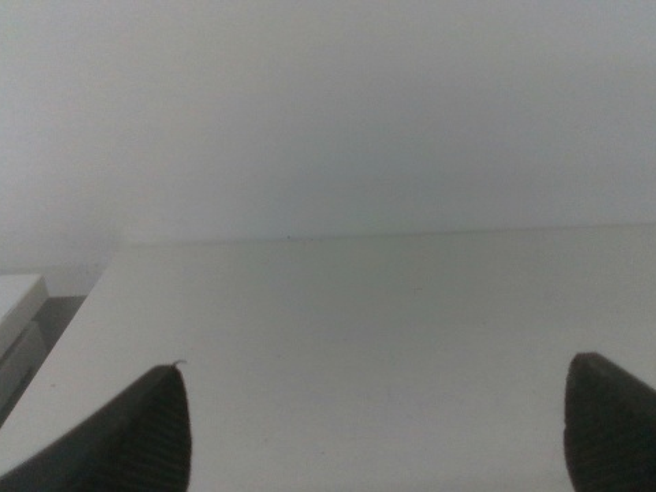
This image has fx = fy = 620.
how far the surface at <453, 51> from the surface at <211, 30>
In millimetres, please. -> approximately 220 millimetres
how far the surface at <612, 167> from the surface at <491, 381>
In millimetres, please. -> approximately 328 millimetres
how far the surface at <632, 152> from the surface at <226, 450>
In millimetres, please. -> approximately 497 millimetres
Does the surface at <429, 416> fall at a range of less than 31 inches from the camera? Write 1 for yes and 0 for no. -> 1
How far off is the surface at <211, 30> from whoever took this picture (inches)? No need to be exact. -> approximately 22 inches
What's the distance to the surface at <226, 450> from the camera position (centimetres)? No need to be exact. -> approximately 37 centimetres
